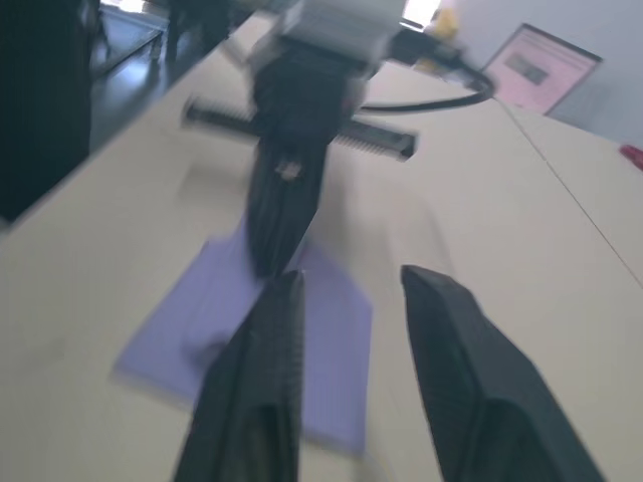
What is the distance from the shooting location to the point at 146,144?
8.99 inches

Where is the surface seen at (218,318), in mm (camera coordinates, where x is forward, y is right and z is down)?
(153, -40, 31)

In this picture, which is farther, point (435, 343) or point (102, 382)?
point (102, 382)

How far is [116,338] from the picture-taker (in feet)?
0.45

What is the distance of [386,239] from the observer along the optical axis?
233 millimetres

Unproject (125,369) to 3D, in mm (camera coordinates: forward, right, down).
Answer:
(129, -65, 43)

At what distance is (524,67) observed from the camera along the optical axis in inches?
44.21

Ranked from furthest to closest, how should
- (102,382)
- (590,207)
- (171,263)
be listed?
(590,207)
(171,263)
(102,382)

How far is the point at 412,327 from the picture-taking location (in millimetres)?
93

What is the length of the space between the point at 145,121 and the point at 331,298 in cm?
16.7

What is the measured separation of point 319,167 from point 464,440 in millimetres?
128

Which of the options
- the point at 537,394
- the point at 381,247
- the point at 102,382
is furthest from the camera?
the point at 381,247

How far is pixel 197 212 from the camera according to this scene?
0.649 feet

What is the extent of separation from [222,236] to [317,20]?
0.336ft

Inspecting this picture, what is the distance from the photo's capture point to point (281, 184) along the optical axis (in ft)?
0.54

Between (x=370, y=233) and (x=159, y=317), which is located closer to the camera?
(x=159, y=317)

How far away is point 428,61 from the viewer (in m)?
0.17

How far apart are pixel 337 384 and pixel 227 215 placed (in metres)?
0.10

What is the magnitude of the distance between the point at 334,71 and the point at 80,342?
0.434 feet

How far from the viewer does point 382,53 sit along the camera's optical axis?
154 millimetres

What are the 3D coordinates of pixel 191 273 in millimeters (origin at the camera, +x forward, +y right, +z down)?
(166, -55, 15)

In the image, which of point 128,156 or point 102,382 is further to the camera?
point 128,156

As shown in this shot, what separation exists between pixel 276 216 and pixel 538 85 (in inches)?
46.04
